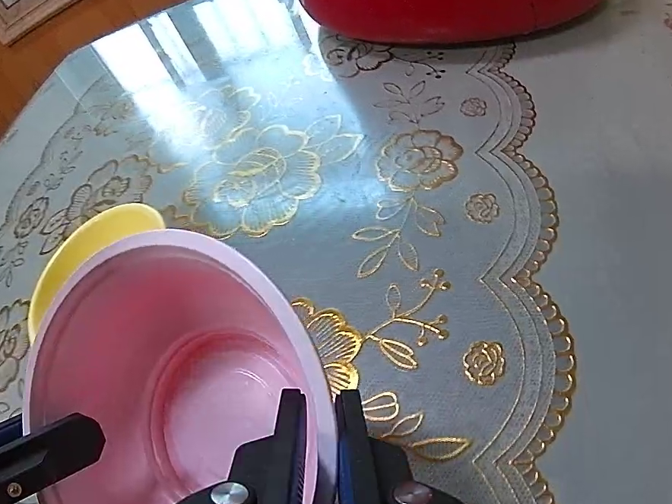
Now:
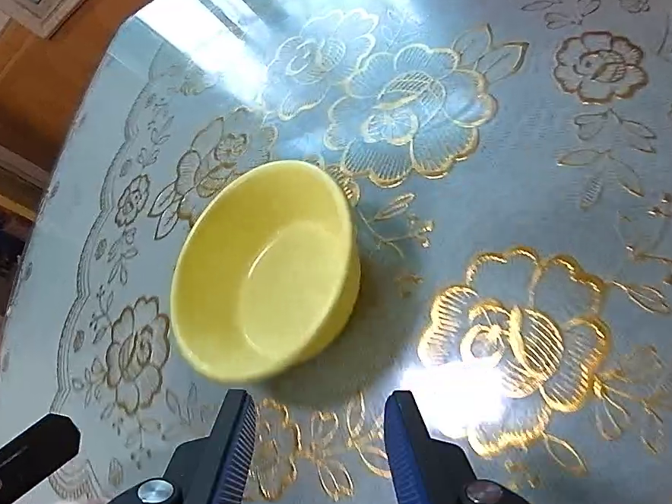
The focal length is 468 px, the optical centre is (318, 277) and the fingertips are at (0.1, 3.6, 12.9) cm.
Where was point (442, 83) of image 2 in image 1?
[287, 160]
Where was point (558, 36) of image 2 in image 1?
[393, 131]
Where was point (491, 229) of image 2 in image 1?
[284, 283]
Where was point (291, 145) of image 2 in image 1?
[159, 194]
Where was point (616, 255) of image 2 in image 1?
[379, 316]
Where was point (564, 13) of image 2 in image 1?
[407, 112]
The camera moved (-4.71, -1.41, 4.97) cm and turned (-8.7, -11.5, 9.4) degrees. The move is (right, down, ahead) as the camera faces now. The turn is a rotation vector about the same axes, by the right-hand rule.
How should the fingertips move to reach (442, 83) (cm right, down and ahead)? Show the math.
Same point in image 1: (287, 160)
Lens distortion: too large to triangulate
Depth ≈ 23.7 cm
Right of the camera ≈ 6.9 cm
Down from the camera ≈ -10.8 cm
From the fingertips = (right, down, depth) - fingertips = (6.9, -10.8, 23.7) - (0.1, 3.6, 12.9) = (6.8, -14.4, 10.8) cm
If I closed now, would that point be between the fingertips? no
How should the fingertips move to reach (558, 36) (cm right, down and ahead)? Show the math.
Same point in image 1: (393, 131)
Lens distortion: too large to triangulate
Depth ≈ 20.4 cm
Right of the camera ≈ 13.0 cm
Down from the camera ≈ -13.1 cm
From the fingertips = (right, down, depth) - fingertips = (13.0, -13.1, 20.4) - (0.1, 3.6, 12.9) = (12.9, -16.7, 7.5) cm
If I closed now, would that point be between the fingertips? no
